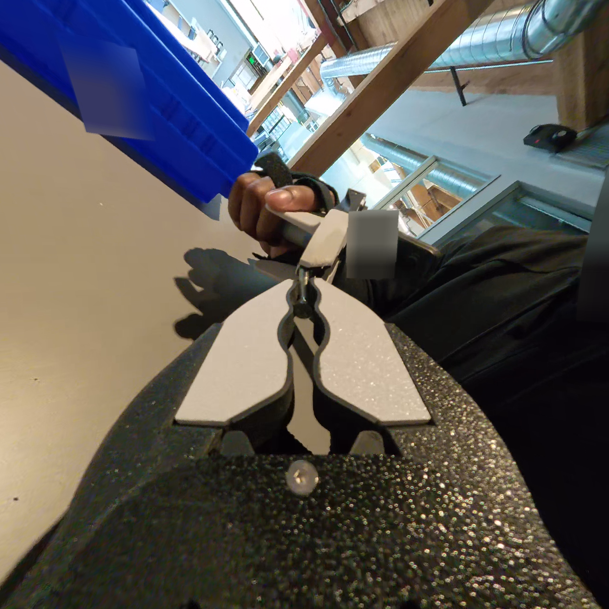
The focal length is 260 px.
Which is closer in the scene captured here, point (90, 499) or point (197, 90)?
point (90, 499)

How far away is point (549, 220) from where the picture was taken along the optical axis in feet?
6.392

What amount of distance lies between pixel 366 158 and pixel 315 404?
481.4 centimetres

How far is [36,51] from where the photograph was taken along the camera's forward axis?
23.2 cm

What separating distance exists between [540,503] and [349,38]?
6.567m

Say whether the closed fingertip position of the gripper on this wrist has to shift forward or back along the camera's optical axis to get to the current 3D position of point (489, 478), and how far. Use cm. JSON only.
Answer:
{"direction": "back", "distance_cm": 9.0}

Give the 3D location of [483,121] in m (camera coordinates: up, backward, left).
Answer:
(1.890, -2.632, -1.844)

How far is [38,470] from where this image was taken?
0.304 feet

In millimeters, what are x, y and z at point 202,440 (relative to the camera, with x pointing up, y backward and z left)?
(-32, -60, 24)

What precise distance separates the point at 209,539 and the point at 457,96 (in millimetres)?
4449

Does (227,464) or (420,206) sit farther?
(420,206)

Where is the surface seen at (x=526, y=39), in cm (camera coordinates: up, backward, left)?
(151.2, -145.9, -126.7)

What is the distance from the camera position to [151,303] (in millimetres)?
177

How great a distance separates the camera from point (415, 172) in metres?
2.999

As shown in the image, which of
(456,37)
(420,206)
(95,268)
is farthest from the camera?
(420,206)

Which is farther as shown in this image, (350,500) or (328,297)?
(328,297)

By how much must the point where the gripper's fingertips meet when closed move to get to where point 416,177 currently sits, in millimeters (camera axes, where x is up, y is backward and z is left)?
(1489, -2862, -1323)

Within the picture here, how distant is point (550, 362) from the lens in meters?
0.253

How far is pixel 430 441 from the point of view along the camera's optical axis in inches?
2.39

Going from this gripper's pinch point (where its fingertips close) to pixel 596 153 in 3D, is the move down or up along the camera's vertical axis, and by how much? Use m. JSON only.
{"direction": "up", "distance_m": 0.992}

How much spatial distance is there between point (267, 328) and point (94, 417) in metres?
0.093

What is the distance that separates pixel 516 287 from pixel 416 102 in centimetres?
478.8

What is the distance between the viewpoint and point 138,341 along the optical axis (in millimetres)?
153

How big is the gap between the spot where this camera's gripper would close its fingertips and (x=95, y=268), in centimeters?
13.4

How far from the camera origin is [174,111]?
10.87 inches

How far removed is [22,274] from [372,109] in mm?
1913

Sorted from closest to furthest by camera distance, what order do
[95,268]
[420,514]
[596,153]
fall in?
[420,514] → [95,268] → [596,153]
